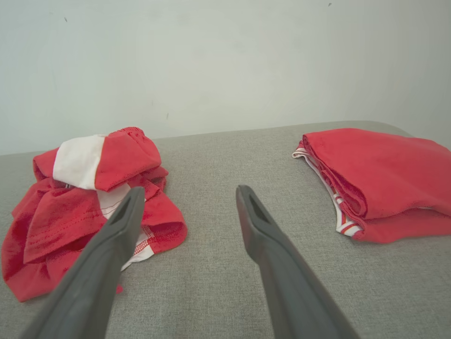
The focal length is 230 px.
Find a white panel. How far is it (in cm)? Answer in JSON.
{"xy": [78, 159], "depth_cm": 20.0}
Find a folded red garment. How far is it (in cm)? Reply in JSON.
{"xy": [391, 170], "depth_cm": 23.3}
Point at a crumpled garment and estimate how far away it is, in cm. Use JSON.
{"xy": [53, 221], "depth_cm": 18.1}
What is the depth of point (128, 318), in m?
0.178
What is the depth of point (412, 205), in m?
0.195
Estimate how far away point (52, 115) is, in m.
0.614
